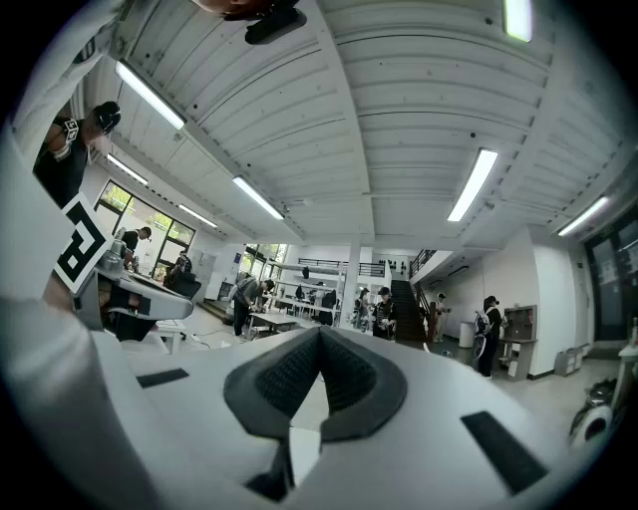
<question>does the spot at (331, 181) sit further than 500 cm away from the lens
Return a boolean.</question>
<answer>false</answer>
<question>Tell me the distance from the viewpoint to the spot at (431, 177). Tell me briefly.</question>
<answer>Along the camera's viewing axis, the spot at (431, 177) is 169 cm out.</answer>
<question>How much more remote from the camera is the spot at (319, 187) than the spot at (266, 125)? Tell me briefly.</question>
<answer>In this image, the spot at (319, 187) is behind the spot at (266, 125) by roughly 96 cm.</answer>
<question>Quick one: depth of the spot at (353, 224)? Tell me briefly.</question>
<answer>From the viewpoint of this photo, the spot at (353, 224) is 331 cm away.</answer>
